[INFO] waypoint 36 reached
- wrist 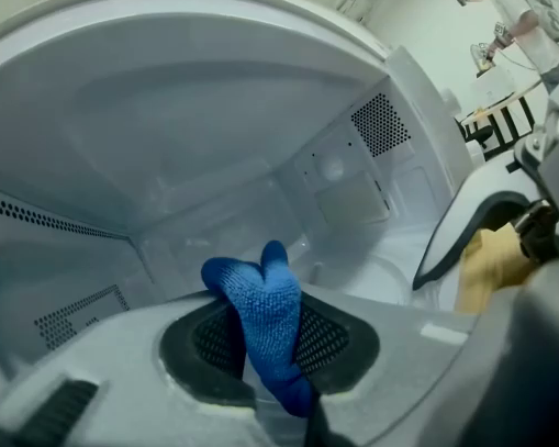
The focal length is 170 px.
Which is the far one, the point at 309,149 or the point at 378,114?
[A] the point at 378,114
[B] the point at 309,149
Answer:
[B] the point at 309,149
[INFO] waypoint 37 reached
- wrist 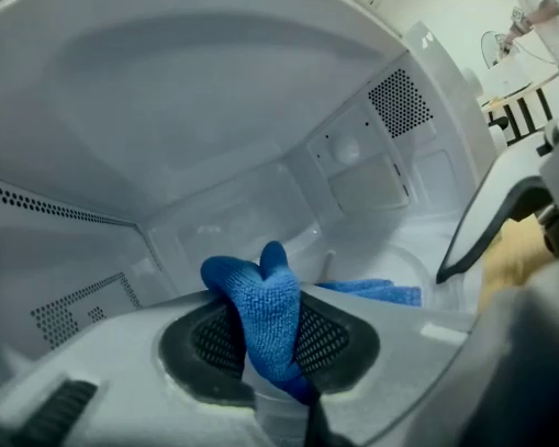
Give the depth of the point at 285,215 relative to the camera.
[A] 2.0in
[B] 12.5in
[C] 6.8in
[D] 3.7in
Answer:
[B] 12.5in
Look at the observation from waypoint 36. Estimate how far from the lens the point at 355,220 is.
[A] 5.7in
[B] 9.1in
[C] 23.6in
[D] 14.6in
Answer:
[B] 9.1in
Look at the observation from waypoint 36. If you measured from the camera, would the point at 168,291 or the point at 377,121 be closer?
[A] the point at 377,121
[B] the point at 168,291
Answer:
[A] the point at 377,121
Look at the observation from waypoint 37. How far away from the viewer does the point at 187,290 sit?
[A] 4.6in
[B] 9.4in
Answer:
[B] 9.4in
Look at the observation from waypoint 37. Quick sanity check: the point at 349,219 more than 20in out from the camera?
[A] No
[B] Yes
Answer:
[A] No
